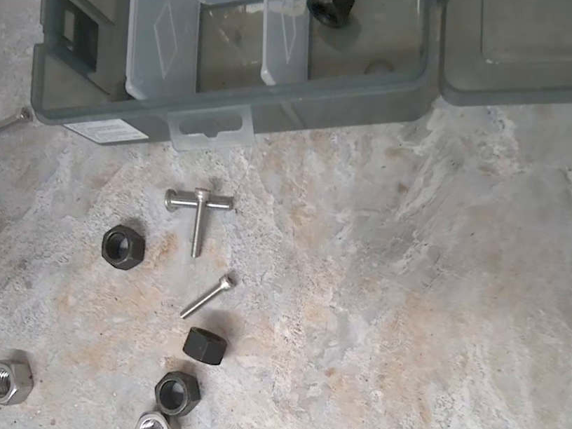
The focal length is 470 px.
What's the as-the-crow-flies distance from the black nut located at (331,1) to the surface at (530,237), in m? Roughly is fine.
0.14
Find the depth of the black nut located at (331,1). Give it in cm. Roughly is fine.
25
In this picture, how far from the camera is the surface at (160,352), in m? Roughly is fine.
0.27
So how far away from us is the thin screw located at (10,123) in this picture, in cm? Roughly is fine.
33
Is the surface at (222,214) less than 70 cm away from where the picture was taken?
yep
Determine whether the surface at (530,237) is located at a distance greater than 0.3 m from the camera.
nope
